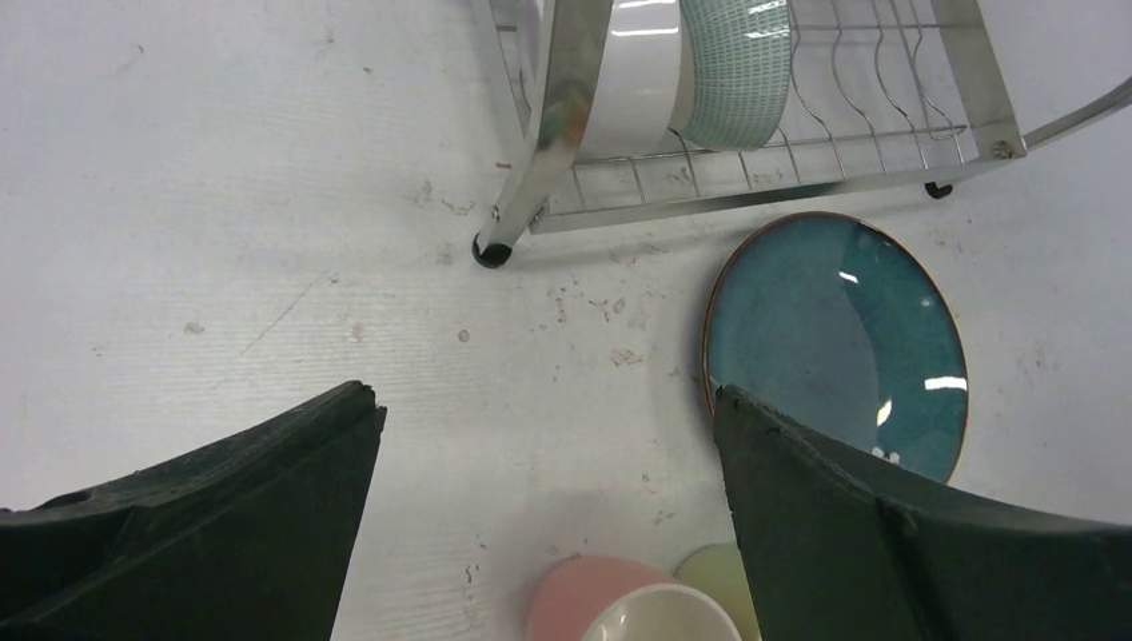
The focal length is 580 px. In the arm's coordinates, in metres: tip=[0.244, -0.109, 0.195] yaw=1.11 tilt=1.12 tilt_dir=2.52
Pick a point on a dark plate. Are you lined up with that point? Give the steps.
Dark plate: pixel (830, 337)
Where the gripper would land if lowered vertically: (446, 422)
Gap right in the image ≈ 0.262 m
Gap up in the image ≈ 0.065 m
Image right, in the arm's axes = (cos(yaw), sin(yaw)) = (cos(1.11), sin(1.11)) = (0.445, 0.896)
Image up, in the arm's axes = (-sin(yaw), cos(yaw)) = (-0.896, 0.445)
Move = gap right * image right + gap up * image up = 0.262 * (0.445, 0.896) + 0.065 * (-0.896, 0.445) = (0.058, 0.264) m
Target = tip + move = (0.244, -0.109) + (0.058, 0.264) = (0.302, 0.155) m
Distance to move = sqrt(0.058^2 + 0.264^2) = 0.270 m
Lined up (within 0.02 m)? 0.270 >= 0.02, so no
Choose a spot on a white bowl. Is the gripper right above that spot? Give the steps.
White bowl: pixel (638, 79)
Where the gripper would land if lowered vertically: (446, 422)
Gap right in the image ≈ 0.057 m
Gap up in the image ≈ 0.143 m
Image right, in the arm's axes = (cos(yaw), sin(yaw)) = (cos(1.11), sin(1.11)) = (0.445, 0.896)
Image up, in the arm's axes = (-sin(yaw), cos(yaw)) = (-0.896, 0.445)
Move = gap right * image right + gap up * image up = 0.057 * (0.445, 0.896) + 0.143 * (-0.896, 0.445) = (-0.103, 0.115) m
Target = tip + move = (0.244, -0.109) + (-0.103, 0.115) = (0.141, 0.006) m
Distance to move = sqrt((-0.103)^2 + 0.115^2) = 0.154 m
Lined up (within 0.02 m)? 0.154 >= 0.02, so no
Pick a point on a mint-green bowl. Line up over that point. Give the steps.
Mint-green bowl: pixel (760, 36)
Where the gripper would land if lowered vertically: (446, 422)
Gap right in the image ≈ 0.121 m
Gap up in the image ≈ 0.181 m
Image right, in the arm's axes = (cos(yaw), sin(yaw)) = (cos(1.11), sin(1.11)) = (0.445, 0.896)
Image up, in the arm's axes = (-sin(yaw), cos(yaw)) = (-0.896, 0.445)
Move = gap right * image right + gap up * image up = 0.121 * (0.445, 0.896) + 0.181 * (-0.896, 0.445) = (-0.108, 0.189) m
Target = tip + move = (0.244, -0.109) + (-0.108, 0.189) = (0.136, 0.080) m
Distance to move = sqrt((-0.108)^2 + 0.189^2) = 0.218 m
Already lined up (within 0.02 m)? 0.218 >= 0.02, so no
